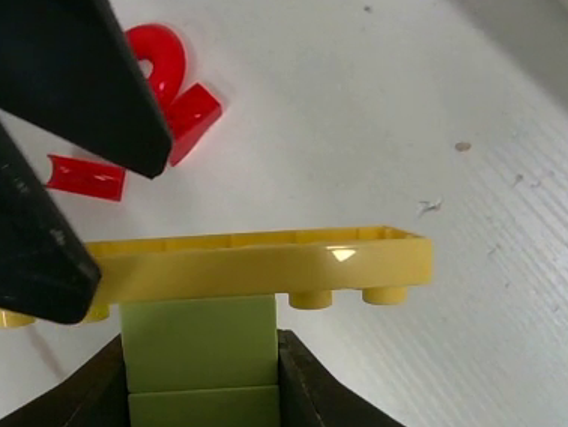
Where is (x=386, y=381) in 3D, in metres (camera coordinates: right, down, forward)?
(0.042, 0.069, 0.244)

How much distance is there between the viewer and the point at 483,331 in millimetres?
238

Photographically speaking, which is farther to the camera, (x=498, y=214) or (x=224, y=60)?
(x=224, y=60)

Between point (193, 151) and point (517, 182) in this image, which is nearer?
point (517, 182)

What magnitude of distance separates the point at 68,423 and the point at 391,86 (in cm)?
20.5

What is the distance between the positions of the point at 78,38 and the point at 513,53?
0.174 m

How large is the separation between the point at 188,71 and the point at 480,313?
16.4 cm

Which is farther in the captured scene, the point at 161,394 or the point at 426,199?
the point at 426,199

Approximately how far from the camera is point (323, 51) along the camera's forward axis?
0.860 feet

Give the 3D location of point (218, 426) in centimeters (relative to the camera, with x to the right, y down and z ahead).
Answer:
(-1.4, 4.4, 12.0)

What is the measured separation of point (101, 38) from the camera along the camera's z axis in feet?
0.464

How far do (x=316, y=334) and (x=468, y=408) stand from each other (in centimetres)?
6.7

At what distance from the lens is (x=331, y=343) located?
0.250 metres

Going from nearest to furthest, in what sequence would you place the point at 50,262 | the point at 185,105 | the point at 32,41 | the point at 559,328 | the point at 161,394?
1. the point at 50,262
2. the point at 161,394
3. the point at 32,41
4. the point at 559,328
5. the point at 185,105

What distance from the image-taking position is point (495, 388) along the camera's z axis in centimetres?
23.5

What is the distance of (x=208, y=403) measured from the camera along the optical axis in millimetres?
119

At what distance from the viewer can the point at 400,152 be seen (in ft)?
0.825

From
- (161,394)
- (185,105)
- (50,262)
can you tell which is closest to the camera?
(50,262)

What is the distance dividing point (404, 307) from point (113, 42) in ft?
0.519

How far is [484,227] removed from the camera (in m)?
0.242

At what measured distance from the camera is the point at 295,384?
10.5cm

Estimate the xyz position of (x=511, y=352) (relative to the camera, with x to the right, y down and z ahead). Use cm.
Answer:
(8.8, 5.4, 23.5)

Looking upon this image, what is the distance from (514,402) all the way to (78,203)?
0.210 metres
